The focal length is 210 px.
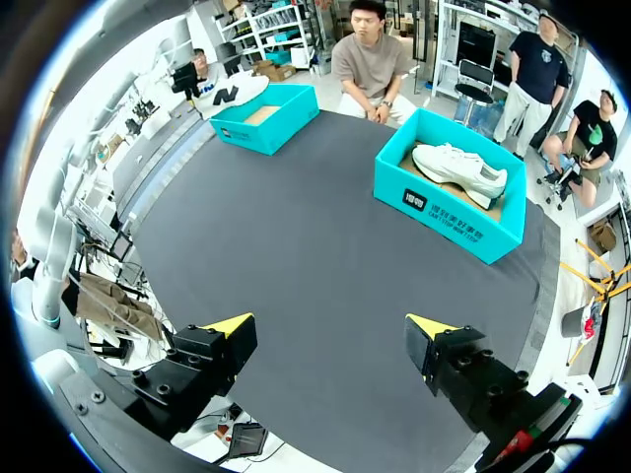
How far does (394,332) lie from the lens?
0.400m

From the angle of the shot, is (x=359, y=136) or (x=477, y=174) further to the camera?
(x=359, y=136)

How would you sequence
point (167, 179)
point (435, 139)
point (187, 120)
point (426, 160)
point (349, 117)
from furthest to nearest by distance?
point (187, 120) → point (167, 179) → point (349, 117) → point (435, 139) → point (426, 160)

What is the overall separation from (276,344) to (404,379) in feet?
0.978

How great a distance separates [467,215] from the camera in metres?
0.359

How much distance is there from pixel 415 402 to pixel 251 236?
588 mm

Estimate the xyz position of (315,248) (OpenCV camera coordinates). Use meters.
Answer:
(-0.036, 0.015, 0.502)

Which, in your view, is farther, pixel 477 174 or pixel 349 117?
pixel 349 117

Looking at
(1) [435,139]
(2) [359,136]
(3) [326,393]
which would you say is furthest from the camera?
(2) [359,136]

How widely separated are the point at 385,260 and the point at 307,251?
19.0 centimetres

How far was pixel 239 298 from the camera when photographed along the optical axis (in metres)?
0.479

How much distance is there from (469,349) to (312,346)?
0.404 metres

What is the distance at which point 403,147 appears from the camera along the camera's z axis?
1.741ft

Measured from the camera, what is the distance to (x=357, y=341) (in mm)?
405

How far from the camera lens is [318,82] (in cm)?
244.3

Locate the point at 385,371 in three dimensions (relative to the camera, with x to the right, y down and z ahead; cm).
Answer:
(11.5, 27.3, 36.9)

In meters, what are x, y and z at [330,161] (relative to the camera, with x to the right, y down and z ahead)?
(-0.001, -0.255, 0.615)

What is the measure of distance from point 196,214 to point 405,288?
0.702 metres

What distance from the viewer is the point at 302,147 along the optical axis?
2.176 feet

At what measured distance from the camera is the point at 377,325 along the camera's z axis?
412 mm

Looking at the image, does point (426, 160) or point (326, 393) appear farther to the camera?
point (426, 160)

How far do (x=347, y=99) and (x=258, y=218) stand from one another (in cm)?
113.0

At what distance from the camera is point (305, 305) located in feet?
1.480
